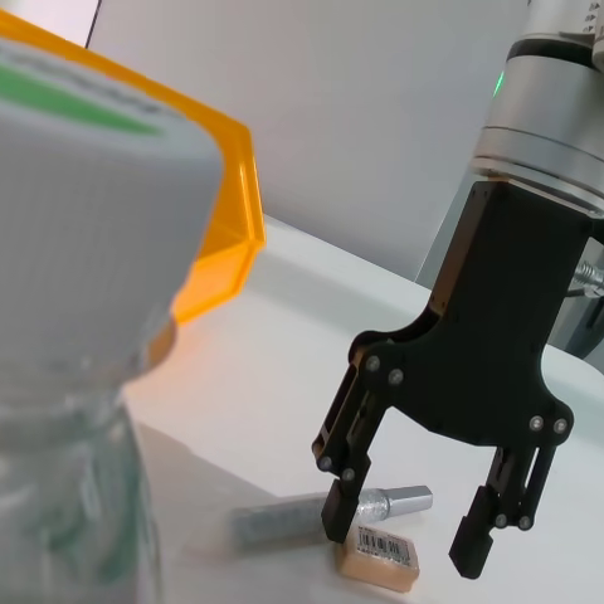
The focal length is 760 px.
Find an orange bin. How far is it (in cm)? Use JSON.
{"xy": [234, 235], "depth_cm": 45.4}
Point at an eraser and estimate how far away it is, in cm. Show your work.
Location: (380, 559)
Edge pixels: (337, 546), (418, 569)
Span in pixels = √((418 - 337)² + (569 - 546)²) = 84 px
True span ≈ 3.4 cm
Depth = focal length × true span / span in pixels = 760 × 3.4 / 84 = 30.8 cm
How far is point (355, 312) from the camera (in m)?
0.601
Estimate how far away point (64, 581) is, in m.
0.250
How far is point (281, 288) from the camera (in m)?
0.584
